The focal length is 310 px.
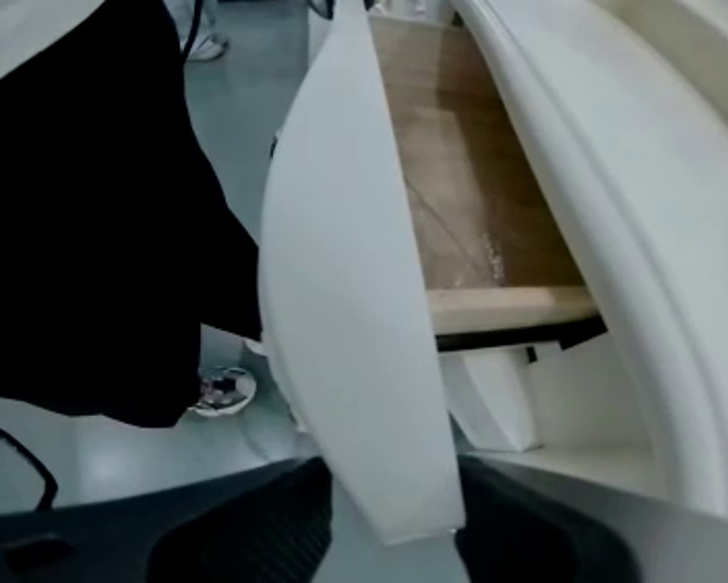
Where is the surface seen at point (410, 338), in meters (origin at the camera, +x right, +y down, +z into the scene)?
(0.013, 0.013, 0.086)

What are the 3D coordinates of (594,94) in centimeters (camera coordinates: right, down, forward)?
(11.0, -9.9, 11.5)

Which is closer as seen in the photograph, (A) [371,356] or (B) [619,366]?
(A) [371,356]

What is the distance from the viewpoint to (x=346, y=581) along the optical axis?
58.6 cm

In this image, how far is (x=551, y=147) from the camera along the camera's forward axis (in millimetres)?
102

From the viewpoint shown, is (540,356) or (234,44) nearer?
(540,356)

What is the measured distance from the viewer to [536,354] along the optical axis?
0.205 m

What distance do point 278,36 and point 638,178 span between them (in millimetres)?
2109

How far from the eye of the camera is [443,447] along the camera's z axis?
79 millimetres

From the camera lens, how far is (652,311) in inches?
2.80

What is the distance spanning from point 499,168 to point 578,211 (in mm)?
212

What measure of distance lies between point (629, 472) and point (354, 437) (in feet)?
0.449

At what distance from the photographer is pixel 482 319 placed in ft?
0.440

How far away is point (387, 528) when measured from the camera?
76 mm

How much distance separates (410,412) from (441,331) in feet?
0.212

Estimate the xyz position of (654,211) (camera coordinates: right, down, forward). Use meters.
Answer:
(0.102, -0.030, 0.082)

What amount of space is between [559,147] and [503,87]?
6.2 centimetres

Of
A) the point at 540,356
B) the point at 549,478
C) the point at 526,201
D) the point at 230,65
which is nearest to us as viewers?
the point at 549,478

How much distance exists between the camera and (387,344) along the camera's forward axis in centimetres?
8.5

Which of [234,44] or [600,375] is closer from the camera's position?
[600,375]

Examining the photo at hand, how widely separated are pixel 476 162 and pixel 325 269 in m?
0.251

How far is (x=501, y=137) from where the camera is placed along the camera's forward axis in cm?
29.8

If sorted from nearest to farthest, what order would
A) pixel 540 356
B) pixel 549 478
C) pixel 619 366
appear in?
1. pixel 549 478
2. pixel 619 366
3. pixel 540 356
